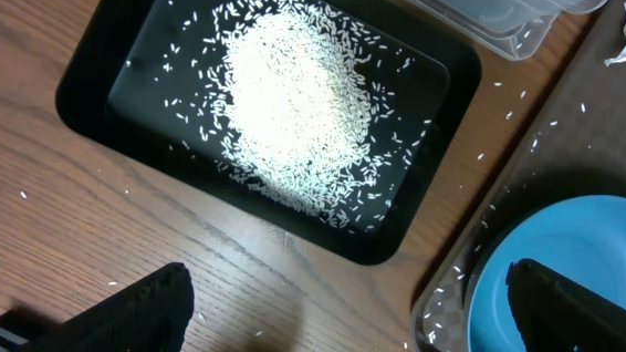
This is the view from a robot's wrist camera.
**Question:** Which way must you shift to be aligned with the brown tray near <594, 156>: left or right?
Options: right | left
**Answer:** right

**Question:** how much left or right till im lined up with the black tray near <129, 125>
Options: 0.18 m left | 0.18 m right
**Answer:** 0.18 m left

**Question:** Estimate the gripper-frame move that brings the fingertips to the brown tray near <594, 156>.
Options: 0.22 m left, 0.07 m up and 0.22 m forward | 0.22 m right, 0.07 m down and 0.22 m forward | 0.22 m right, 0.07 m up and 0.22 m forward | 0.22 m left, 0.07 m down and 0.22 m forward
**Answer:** 0.22 m right, 0.07 m down and 0.22 m forward

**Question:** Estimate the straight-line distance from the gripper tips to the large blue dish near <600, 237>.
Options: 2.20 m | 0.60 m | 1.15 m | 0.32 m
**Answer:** 0.32 m

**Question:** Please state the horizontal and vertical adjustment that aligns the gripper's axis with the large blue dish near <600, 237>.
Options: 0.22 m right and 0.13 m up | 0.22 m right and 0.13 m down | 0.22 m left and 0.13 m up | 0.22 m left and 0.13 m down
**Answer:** 0.22 m right and 0.13 m down

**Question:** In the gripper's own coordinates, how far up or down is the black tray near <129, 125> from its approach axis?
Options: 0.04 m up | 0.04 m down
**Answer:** 0.04 m down

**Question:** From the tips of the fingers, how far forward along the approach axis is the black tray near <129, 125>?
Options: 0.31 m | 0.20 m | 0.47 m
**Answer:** 0.20 m

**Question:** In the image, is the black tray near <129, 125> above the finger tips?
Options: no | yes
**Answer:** yes

